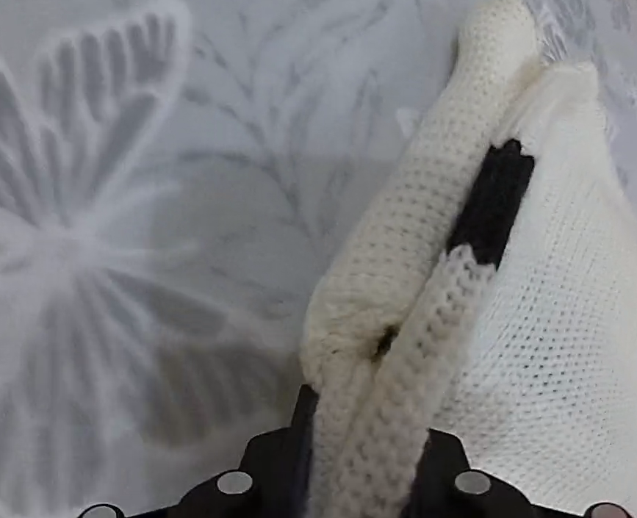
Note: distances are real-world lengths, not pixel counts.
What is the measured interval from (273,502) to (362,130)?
13.5 cm

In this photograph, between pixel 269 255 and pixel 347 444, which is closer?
pixel 347 444

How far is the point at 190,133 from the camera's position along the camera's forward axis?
0.445 ft

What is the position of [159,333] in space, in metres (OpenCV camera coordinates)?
(-0.046, 0.021, 0.124)

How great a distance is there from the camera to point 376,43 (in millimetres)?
177

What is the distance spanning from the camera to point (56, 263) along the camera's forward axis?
112 millimetres

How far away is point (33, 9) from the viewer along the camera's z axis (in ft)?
0.365

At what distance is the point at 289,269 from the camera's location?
14.6 cm

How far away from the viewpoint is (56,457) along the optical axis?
104 millimetres

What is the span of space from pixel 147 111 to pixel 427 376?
0.112m

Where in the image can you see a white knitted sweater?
(576,317)

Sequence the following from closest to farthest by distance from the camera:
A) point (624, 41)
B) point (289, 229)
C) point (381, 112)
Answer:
point (289, 229) → point (381, 112) → point (624, 41)

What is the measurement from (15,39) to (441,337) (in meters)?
0.156

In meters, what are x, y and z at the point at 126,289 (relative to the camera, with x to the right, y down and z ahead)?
(-0.055, 0.008, 0.121)

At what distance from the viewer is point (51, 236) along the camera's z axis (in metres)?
0.112

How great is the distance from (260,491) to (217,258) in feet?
0.251

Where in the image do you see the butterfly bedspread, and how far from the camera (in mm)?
(62, 97), 116 mm

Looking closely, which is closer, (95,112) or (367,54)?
(95,112)

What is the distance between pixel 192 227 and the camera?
133 millimetres
